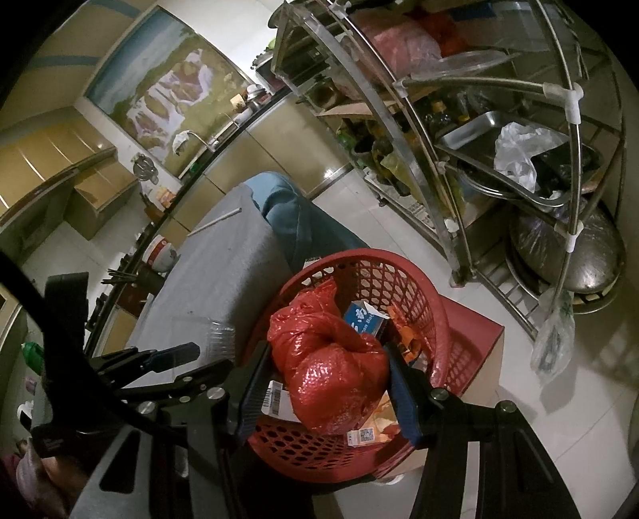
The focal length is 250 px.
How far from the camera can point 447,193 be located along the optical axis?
482 millimetres

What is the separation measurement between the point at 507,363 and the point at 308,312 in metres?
0.646

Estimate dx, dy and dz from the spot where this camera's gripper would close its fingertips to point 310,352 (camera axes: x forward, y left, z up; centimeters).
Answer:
(-2.7, 0.7, 0.6)

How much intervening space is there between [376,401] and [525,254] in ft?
1.663

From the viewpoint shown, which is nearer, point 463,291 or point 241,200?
point 241,200

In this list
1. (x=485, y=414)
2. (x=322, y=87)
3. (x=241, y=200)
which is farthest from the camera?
(x=322, y=87)

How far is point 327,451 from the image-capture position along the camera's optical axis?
0.217 meters

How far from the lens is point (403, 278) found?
23.1 centimetres

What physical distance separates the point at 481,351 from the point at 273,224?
327mm

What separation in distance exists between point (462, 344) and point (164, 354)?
324mm

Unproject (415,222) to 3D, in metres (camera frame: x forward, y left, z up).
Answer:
(0.758, -0.306, 0.194)

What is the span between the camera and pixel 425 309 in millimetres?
206

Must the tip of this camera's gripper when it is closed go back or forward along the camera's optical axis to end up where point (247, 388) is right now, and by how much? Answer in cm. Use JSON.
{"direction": "back", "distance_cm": 4.7}

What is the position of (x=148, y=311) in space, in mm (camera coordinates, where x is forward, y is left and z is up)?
(713, 629, -111)

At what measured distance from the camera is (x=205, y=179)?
1487mm

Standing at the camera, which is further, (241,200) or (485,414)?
(241,200)

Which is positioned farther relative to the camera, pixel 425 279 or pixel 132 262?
pixel 132 262

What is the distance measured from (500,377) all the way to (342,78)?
0.895 meters

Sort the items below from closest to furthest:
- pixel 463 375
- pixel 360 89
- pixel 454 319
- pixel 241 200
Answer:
pixel 463 375, pixel 454 319, pixel 360 89, pixel 241 200

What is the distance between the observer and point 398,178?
24.14 inches

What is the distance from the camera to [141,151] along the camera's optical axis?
1.590 metres

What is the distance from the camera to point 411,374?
3.52 inches

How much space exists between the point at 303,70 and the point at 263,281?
5.758 ft

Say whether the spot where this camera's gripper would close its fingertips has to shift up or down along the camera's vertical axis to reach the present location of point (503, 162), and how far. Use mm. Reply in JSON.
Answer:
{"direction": "up", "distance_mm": 220}

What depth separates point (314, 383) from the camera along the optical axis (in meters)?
0.088

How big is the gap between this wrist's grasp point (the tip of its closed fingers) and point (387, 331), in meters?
0.150

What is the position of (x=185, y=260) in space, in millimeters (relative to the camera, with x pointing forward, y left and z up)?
(642, 408, 61)
